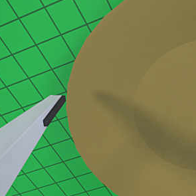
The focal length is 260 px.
Q: Which sits closer to the camera, pixel x=144, y=171 or the plate at x=192, y=78, in this frame?
A: The plate at x=192, y=78.
Q: Which sits closer to the camera, pixel x=2, y=50 or pixel x=191, y=26, in this frame?
A: Pixel x=191, y=26.
Q: Which sits closer to the camera, pixel x=125, y=193 or pixel x=93, y=111, in this frame?
A: Pixel x=93, y=111.
Q: Which sits closer to the camera, pixel x=155, y=134 or pixel x=180, y=64, in this frame?
A: Pixel x=180, y=64.
Q: How far does pixel x=2, y=50 sit from pixel x=191, y=26? A rough figure will do.
A: 6 in.
